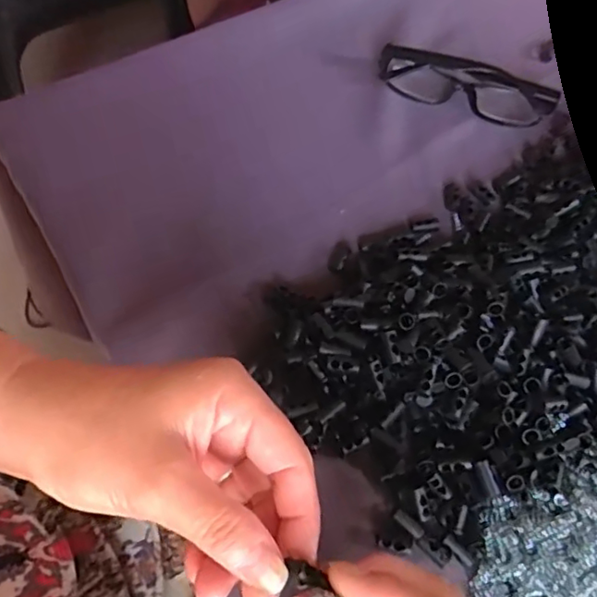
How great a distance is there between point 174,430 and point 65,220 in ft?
0.780

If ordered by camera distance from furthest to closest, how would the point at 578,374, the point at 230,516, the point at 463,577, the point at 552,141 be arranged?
the point at 552,141
the point at 578,374
the point at 463,577
the point at 230,516

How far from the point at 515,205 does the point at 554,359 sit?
0.118 meters

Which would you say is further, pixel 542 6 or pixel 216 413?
pixel 542 6

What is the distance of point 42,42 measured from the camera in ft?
2.770

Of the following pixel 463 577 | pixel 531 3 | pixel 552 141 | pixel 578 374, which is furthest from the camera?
pixel 531 3

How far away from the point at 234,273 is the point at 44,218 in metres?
0.145

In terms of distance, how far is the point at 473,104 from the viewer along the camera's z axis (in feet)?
1.450

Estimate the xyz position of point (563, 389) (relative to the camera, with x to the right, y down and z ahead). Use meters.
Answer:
(0.146, 0.050, 0.319)

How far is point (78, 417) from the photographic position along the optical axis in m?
0.207

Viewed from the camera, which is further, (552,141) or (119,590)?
(552,141)

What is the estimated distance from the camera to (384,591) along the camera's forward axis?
0.200 meters

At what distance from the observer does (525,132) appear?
0.439 m

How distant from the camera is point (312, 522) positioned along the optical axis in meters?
0.223

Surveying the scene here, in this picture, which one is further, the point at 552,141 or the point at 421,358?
the point at 552,141

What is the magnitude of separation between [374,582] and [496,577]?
0.416ft

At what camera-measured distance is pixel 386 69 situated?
1.450 ft

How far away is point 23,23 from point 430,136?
2.258 ft

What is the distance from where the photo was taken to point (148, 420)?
0.210 meters

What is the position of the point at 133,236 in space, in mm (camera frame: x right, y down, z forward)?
(-111, -42, 390)

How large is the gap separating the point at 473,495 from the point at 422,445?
36mm

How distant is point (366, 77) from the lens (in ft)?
1.459

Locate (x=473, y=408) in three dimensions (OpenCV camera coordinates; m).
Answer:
(0.096, 0.060, 0.318)
